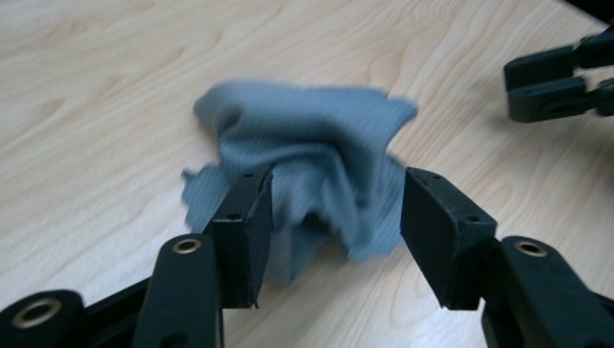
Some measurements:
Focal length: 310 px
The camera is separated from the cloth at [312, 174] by 15.2 cm.
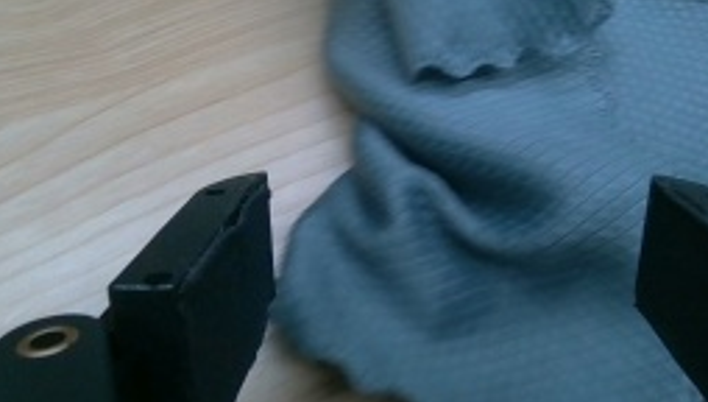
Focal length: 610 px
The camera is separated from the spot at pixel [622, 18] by 15.7 cm.
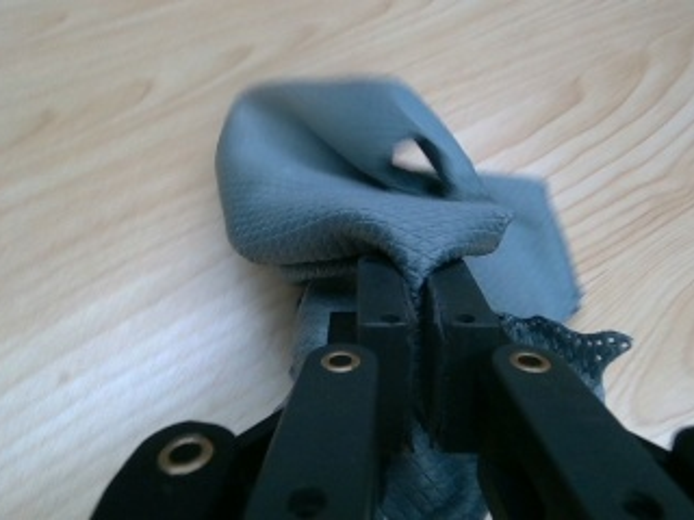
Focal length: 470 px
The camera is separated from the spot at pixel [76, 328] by 15.6 cm.
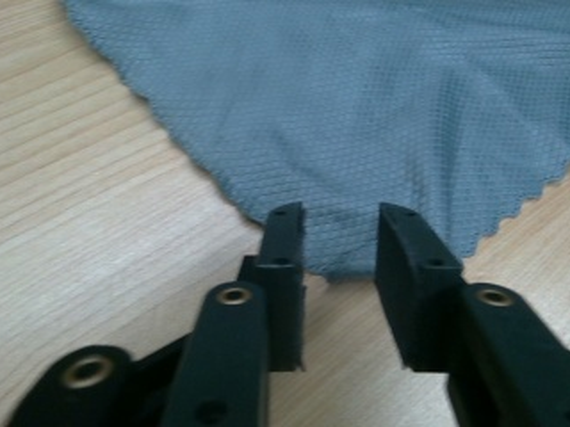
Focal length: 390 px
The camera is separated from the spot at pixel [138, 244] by 12.7 cm.
